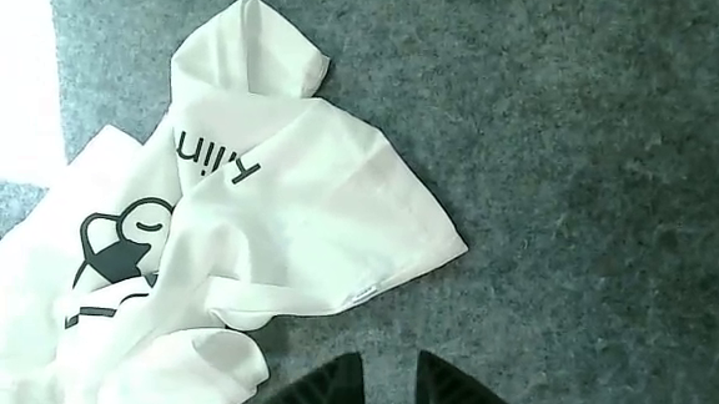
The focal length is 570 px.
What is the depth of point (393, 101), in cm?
26.1
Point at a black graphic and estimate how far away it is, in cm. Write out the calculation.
Location: (117, 259)
Edges: (113, 214), (131, 277)
Span in the image = √((131 - 113)² + (277 - 214)²) = 66 px
True span ≈ 3.0 cm
Depth = focal length · true span / span in the image = 570 · 3.0 / 66 = 25.9 cm
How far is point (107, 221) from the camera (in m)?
0.261
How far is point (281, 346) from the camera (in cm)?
27.3
